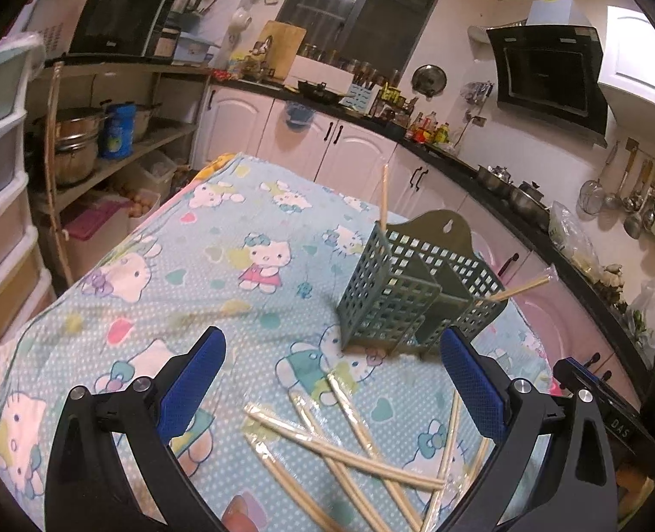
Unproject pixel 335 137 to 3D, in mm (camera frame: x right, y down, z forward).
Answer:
(44, -774, 1461)

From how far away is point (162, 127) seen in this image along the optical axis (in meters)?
1.063

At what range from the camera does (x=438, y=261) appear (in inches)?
11.91

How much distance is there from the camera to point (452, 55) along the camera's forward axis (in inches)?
59.30

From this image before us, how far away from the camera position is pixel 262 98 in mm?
1263

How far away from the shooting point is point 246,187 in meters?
0.481

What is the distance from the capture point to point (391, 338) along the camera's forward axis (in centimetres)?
27.9

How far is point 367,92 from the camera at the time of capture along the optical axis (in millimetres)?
1732

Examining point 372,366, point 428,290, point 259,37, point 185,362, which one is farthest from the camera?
point 259,37

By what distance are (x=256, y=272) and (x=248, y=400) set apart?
16.3 centimetres

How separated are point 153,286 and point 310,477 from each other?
9.07 inches

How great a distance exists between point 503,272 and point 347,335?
2.080ft

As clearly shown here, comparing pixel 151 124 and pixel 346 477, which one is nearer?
pixel 346 477

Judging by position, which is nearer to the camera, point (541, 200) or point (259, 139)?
point (541, 200)

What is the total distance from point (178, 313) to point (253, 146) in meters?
1.471

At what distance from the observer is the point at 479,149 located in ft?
4.883

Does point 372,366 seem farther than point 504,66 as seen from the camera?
No

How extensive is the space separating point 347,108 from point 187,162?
1.122 metres

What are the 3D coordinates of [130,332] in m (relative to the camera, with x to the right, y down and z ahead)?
(-0.174, 0.060, 0.181)

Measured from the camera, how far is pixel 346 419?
205mm

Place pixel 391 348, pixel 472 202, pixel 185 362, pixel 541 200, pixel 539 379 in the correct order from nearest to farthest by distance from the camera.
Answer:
pixel 185 362 < pixel 391 348 < pixel 539 379 < pixel 472 202 < pixel 541 200

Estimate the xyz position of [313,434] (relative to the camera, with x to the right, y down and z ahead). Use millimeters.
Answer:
(-11, 137, 184)

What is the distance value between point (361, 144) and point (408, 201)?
1.654 ft
